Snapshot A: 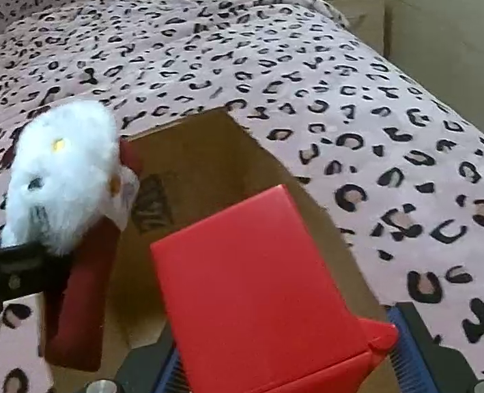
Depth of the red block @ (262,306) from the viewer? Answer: 8.7 centimeters
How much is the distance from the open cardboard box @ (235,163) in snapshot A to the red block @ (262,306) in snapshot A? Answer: 22.4 centimeters
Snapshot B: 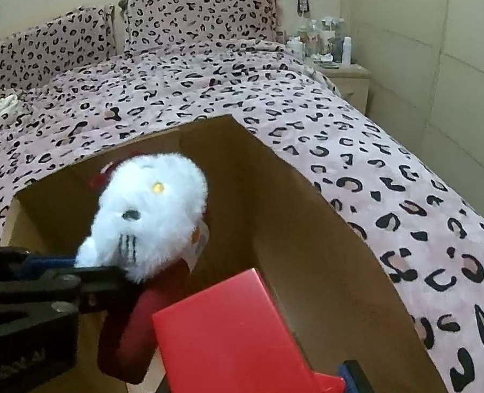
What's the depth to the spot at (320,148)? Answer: 51.4 centimeters
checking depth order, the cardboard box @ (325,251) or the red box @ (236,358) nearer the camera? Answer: The red box
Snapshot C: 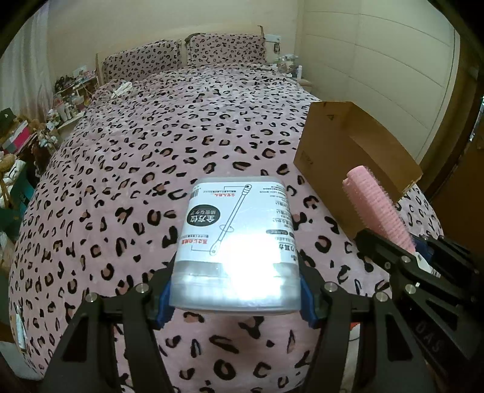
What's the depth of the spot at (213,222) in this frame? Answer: 9.1 centimeters
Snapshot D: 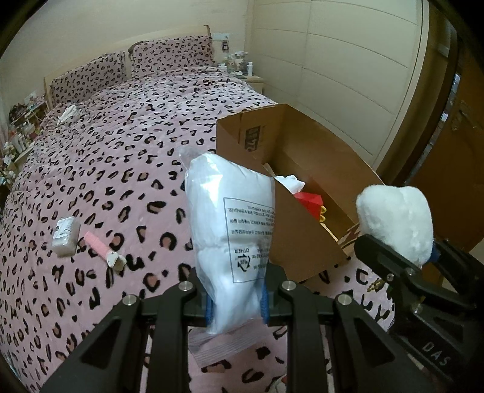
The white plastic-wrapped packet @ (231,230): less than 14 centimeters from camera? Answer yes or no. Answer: Yes
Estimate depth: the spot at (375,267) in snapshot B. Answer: 11.5 centimeters
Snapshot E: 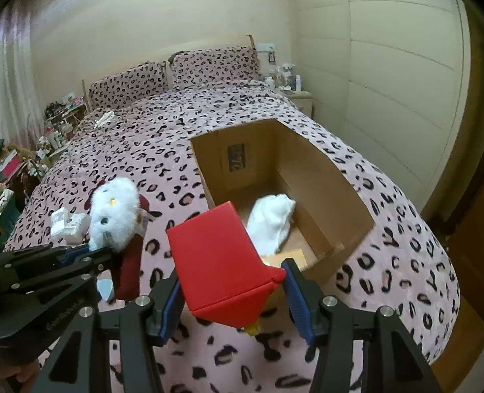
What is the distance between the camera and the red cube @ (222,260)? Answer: 8.5 centimeters
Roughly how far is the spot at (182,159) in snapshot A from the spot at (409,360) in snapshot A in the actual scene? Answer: 22.7 centimeters
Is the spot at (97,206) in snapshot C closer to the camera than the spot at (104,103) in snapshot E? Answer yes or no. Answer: Yes
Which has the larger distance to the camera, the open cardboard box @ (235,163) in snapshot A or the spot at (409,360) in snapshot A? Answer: The open cardboard box @ (235,163) in snapshot A
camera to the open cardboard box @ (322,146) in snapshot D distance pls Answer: 27.4 centimeters
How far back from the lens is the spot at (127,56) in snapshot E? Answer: 124.7 centimeters
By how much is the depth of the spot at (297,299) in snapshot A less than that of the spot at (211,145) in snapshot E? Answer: 21.6 centimeters
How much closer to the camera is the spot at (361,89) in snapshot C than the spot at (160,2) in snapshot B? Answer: 40.8 centimeters
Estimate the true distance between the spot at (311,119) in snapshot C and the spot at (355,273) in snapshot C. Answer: 30.2 centimeters
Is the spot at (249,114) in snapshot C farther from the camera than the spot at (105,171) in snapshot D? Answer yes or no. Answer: Yes
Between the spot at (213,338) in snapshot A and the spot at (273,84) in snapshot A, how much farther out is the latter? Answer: 57.1 centimeters
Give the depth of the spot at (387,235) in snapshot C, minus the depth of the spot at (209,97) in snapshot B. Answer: -68.8 centimeters
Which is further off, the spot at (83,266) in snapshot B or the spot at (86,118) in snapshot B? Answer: The spot at (86,118) in snapshot B
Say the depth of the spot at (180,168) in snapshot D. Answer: 40.9 centimeters
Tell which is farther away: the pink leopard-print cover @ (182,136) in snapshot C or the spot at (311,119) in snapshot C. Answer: The pink leopard-print cover @ (182,136) in snapshot C
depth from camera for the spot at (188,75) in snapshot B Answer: 95.8 centimeters
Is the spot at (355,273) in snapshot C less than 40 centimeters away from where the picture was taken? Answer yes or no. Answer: Yes
